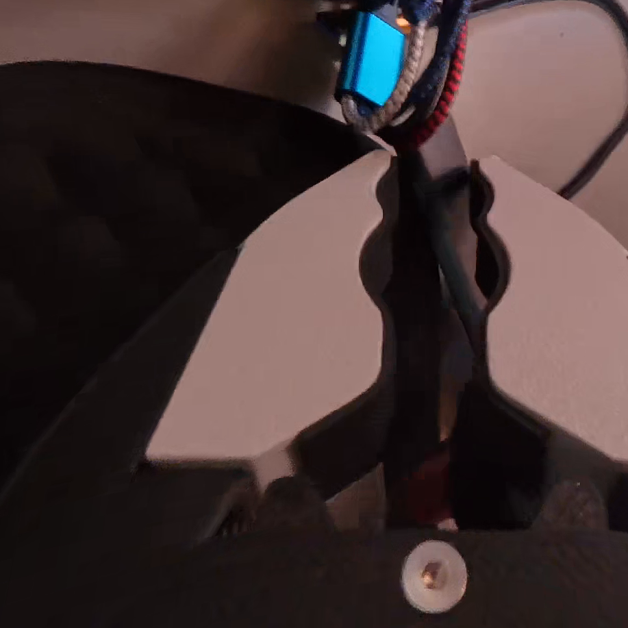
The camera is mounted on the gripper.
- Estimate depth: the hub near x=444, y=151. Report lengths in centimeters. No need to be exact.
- 13cm
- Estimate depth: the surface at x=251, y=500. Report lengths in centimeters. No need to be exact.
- 7cm
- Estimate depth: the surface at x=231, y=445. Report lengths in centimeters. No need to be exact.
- 7cm
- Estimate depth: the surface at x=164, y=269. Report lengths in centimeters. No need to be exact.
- 12cm
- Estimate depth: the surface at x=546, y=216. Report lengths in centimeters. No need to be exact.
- 10cm
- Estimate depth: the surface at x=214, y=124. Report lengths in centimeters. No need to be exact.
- 12cm
